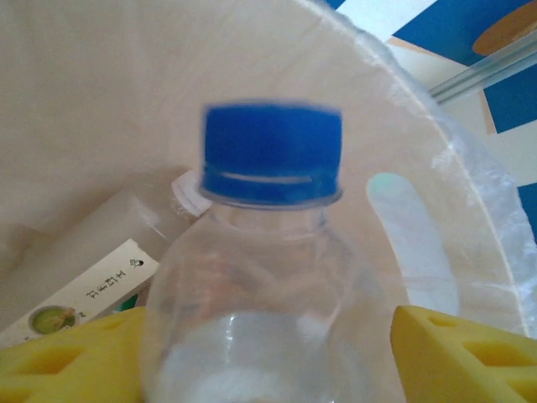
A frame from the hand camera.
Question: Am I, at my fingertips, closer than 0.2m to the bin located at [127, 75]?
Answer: yes

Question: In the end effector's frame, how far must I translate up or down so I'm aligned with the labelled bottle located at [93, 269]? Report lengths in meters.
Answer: down by 0.060m

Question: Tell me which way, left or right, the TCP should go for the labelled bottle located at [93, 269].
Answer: left

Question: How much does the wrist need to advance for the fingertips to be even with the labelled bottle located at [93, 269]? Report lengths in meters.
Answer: 0.102m

